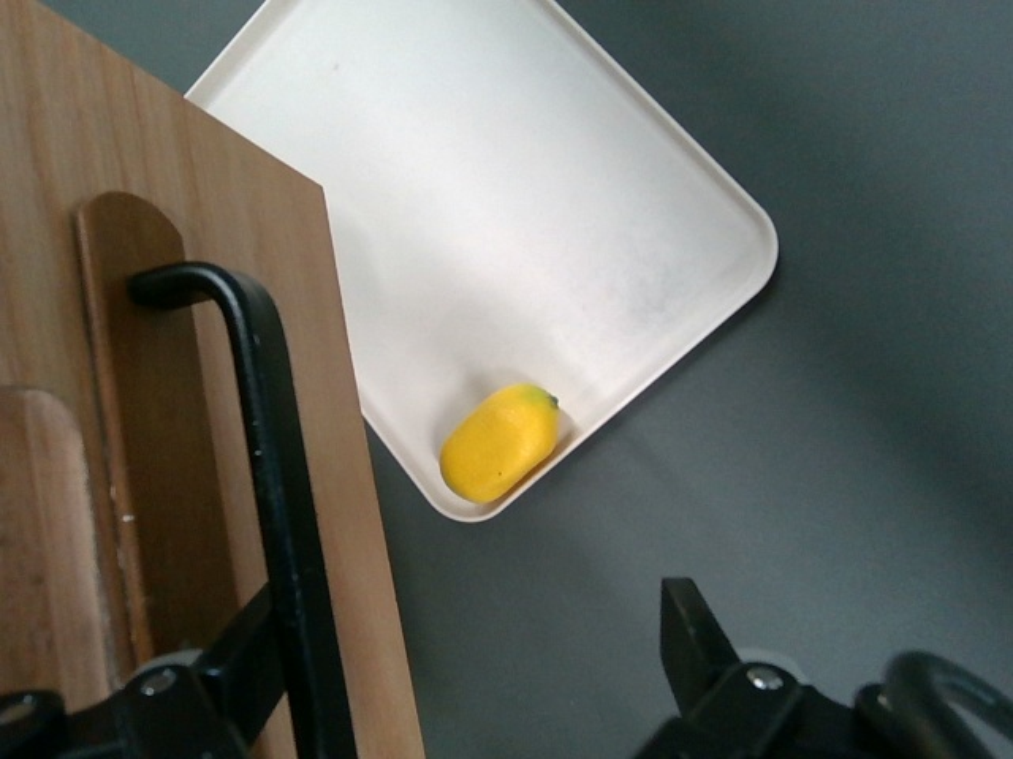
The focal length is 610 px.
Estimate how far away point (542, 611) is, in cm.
38.6
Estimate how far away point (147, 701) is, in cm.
9.2
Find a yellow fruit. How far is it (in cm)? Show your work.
Pixel: (512, 427)
Opposite edges: (453, 490), (549, 394)
Apparent span = √((549 − 453)² + (490 − 394)²) = 136 px
Actual span ≈ 8.0 cm
Distance = focal length × actual span ÷ apparent span = 610 × 8.0 ÷ 136 = 35.9 cm
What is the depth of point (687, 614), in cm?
11.9
